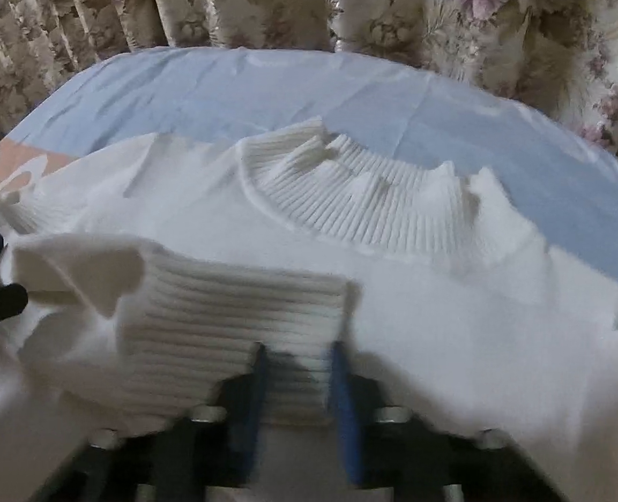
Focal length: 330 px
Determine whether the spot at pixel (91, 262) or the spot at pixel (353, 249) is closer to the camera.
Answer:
spot at pixel (91, 262)
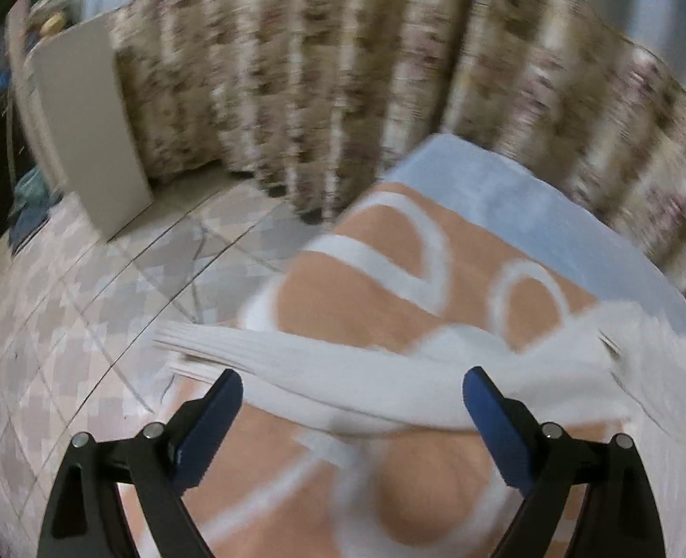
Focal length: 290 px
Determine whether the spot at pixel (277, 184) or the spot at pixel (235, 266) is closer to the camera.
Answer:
spot at pixel (235, 266)
